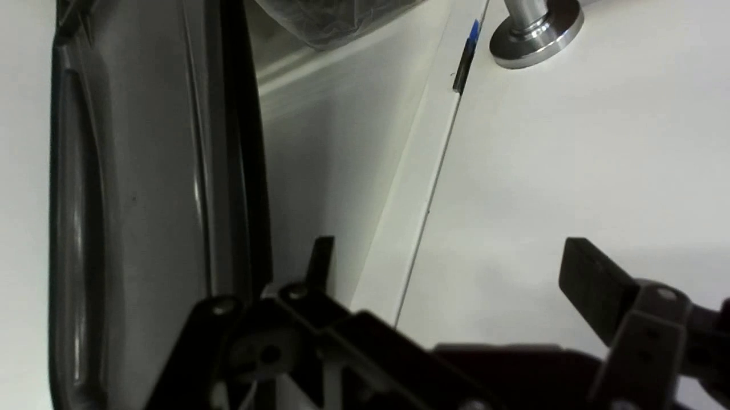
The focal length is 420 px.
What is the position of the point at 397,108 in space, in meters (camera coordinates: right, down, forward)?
(0.038, -0.125, 0.532)

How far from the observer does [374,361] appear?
0.272ft

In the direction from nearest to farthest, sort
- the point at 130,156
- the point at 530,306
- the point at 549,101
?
the point at 530,306 → the point at 549,101 → the point at 130,156

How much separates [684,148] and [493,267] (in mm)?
142

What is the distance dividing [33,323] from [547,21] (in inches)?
30.12

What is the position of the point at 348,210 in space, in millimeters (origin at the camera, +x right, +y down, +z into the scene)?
(-22, 5, 461)

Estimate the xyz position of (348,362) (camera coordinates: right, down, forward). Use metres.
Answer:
(-0.004, 0.033, 0.088)

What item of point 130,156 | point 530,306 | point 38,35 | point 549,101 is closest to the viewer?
point 530,306

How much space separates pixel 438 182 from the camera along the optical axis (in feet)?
1.259

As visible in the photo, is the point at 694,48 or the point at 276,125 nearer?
the point at 694,48

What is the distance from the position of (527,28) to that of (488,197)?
0.585ft

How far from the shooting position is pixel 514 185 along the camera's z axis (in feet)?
1.087

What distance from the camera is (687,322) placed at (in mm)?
106

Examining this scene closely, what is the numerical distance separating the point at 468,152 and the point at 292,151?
1.040ft

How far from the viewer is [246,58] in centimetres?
31.1

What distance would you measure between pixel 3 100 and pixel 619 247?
0.728 metres

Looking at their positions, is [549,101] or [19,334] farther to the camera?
[19,334]

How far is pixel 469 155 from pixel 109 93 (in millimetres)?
403

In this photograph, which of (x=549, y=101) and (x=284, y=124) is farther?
(x=284, y=124)

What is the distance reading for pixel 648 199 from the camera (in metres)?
0.266

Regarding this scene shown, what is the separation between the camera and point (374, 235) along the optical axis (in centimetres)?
40.3

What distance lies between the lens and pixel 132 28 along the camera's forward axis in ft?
1.353

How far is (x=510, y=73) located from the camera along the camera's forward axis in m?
0.404
